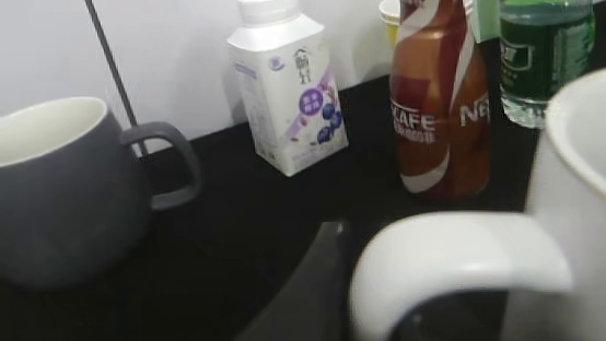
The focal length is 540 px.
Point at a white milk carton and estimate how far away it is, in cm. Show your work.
Position in the image: (288, 85)
Opposite edges: (240, 89), (331, 68)
Apparent size = √((331 − 240)² + (89 − 68)²) = 93 px
Physical size ≈ 6.7 cm
Depth = focal length × physical size / apparent size = 540 × 6.7 / 93 = 38.9 cm
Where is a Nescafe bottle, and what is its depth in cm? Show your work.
Position in the image: (441, 113)
Opposite edges: (393, 60), (479, 54)
Apparent size = √((479 − 393)² + (60 − 54)²) = 86 px
Physical size ≈ 4.7 cm
Depth = focal length × physical size / apparent size = 540 × 4.7 / 86 = 29.5 cm
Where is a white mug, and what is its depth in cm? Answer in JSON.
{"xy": [567, 273], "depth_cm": 7.3}
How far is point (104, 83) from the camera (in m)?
0.404
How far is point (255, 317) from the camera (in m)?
0.261
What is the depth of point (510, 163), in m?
0.347
